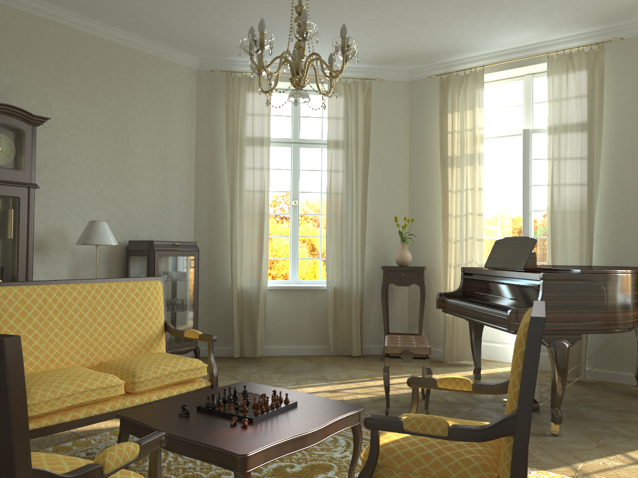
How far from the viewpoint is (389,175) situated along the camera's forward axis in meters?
7.04

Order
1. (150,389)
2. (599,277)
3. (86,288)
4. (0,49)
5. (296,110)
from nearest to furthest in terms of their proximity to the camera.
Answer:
(150,389) < (86,288) < (599,277) < (0,49) < (296,110)

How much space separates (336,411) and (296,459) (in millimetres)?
851

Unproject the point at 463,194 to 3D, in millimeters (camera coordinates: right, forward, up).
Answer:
(1688, 6438, 519)

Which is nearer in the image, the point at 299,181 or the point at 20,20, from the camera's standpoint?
the point at 20,20

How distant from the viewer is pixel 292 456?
3.45 m

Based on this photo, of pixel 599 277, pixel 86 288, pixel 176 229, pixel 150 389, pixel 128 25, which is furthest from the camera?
pixel 176 229

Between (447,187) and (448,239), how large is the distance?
629mm

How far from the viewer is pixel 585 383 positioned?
219 inches

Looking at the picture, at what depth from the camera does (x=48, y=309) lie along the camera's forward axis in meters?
3.38

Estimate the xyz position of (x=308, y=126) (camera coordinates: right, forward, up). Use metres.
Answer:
(-0.14, 7.24, 1.47)

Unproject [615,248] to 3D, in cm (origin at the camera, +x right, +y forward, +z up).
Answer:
(301, 562, -10)

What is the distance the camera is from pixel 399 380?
5.56 meters

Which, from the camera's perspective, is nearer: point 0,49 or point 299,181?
point 0,49

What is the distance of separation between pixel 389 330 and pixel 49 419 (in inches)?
187

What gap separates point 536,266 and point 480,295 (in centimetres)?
72

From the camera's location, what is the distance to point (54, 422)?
9.39ft

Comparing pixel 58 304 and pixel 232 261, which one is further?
pixel 232 261

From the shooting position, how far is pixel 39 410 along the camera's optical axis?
2800 millimetres

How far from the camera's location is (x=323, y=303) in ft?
22.6

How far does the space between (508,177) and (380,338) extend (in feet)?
8.27

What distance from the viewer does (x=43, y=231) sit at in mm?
5267

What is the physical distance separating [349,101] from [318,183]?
1138mm
